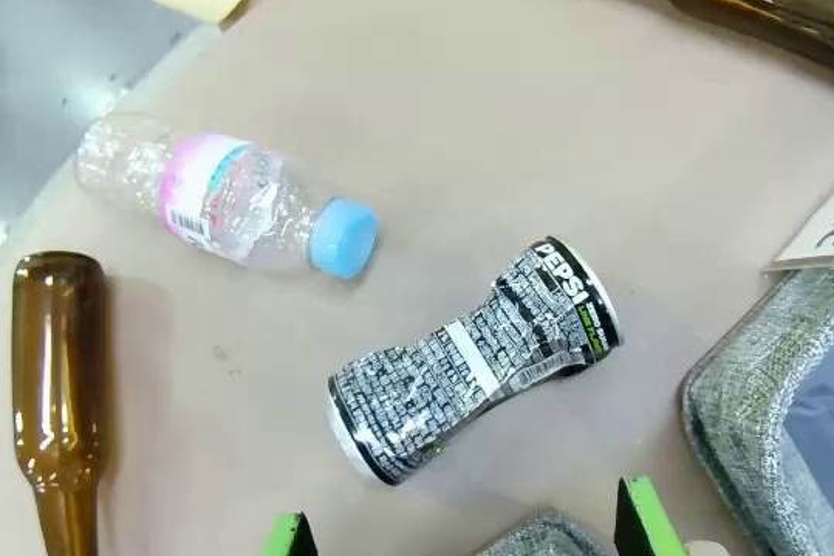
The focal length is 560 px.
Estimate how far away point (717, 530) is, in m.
0.210
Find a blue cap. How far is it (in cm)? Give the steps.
Position in the image: (344, 239)
Endpoints: (326, 272), (359, 205)
Size in the image = √((359 - 326)² + (272 - 205)²) = 75 px
Actual size ≈ 3.1 cm
Distance = focal length · actual size / size in the image = 560 · 3.1 / 75 = 23.1 cm
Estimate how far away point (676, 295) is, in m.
0.224
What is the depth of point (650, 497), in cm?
12.5
